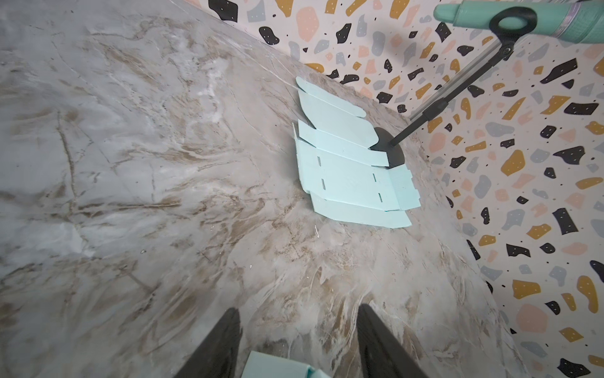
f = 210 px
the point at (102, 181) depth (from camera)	20.2 cm
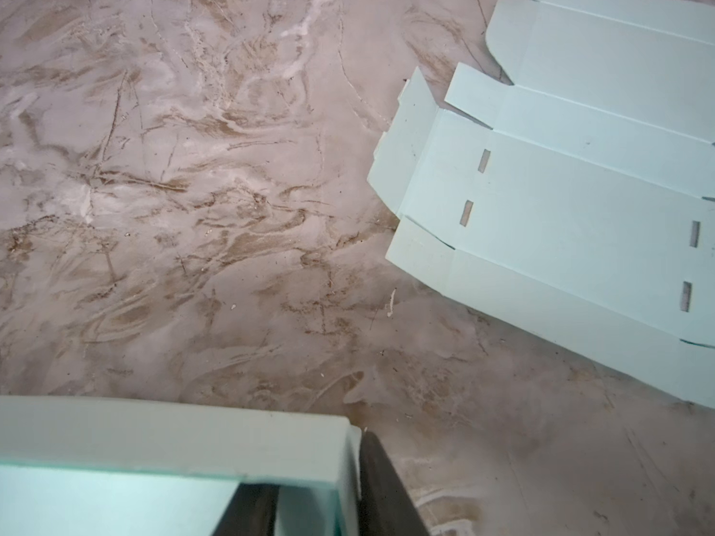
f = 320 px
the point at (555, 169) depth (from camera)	26.0 cm
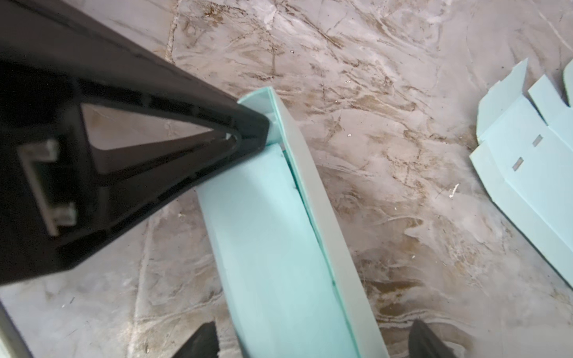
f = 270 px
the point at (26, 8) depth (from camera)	7.1 cm
